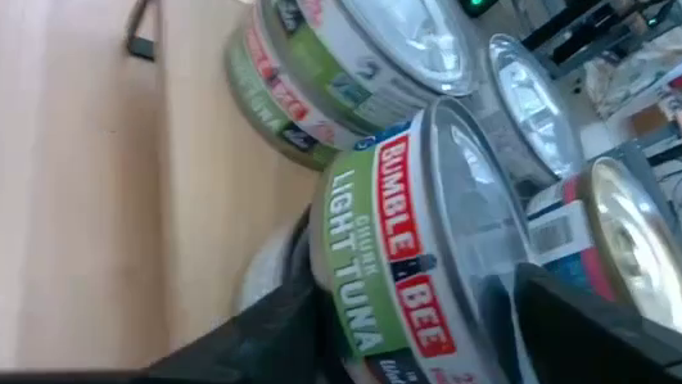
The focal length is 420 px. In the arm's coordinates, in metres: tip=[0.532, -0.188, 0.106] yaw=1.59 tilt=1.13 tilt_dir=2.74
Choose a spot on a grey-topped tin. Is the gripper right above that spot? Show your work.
Grey-topped tin: at (401, 283)
Where the gripper would land: (414, 290)
Error right in the image: about -0.019 m
Error up in the image: about -0.010 m
Image right, in the arm's axes = (cos(yaw), sin(yaw)) = (cos(1.59), sin(1.59)) = (-0.019, 1.000)
Image up, in the arm's axes = (-sin(yaw), cos(yaw)) = (-1.000, -0.019)
Move = error right * image right + error up * image up = -0.019 * (-0.019, 1.000) + (-0.010) * (-1.000, -0.019) = (0.010, -0.019) m
New position = tip + move = (0.532, -0.188) + (0.010, -0.019) = (0.542, -0.207) m
Distance to move = sqrt(0.010^2 + (-0.019)^2) = 0.021 m
Lined up (within 0.02 m)? 0.021 >= 0.02, so no
